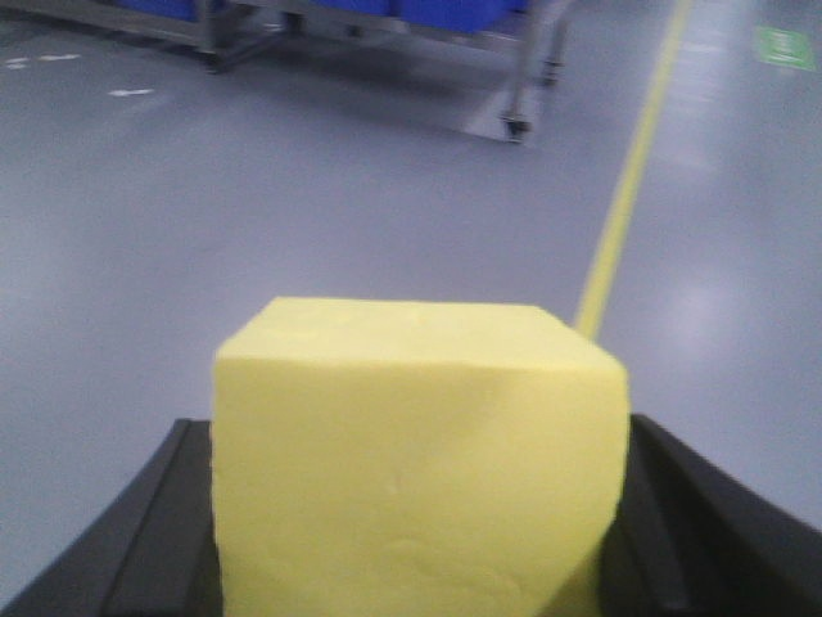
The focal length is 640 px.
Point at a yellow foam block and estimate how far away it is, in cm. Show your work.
Position in the image: (418, 450)
Edges: (212, 456), (626, 456)
Apparent size = 626 - 212 = 414 px
Physical size: about 5.8 cm
Depth = focal length * physical size / apparent size = 640 * 5.8 / 414 = 9.0 cm
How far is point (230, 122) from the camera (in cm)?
242.7
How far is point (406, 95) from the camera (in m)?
2.705
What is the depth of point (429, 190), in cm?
212.2
